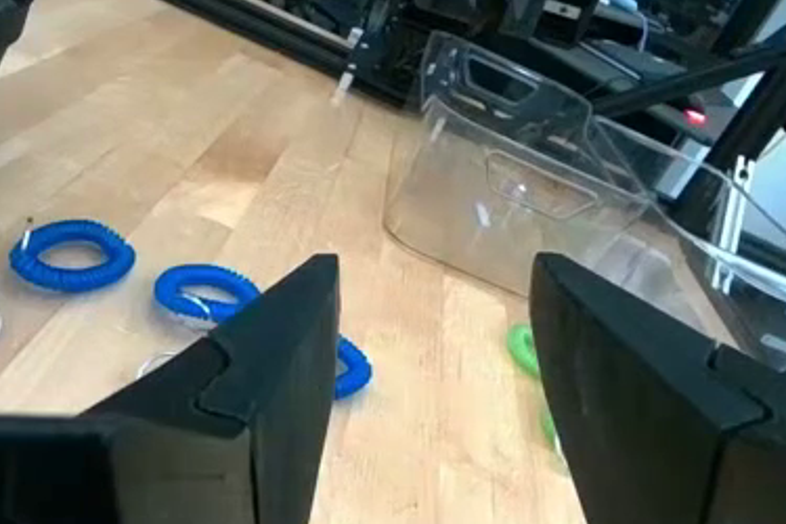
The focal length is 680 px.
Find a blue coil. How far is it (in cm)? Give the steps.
Location: (70, 231)
Endpoints: (9, 256), (135, 256)
Size in pixels = 135 - 9 = 126 px
Physical size ≈ 5.7 cm
Distance from the camera = focal length · physical size / size in pixels = 680 · 5.7 / 126 = 30.8 cm
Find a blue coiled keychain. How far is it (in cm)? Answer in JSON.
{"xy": [191, 275], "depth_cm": 34.3}
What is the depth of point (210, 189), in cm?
43.8
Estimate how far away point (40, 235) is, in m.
0.318
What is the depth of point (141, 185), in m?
0.409
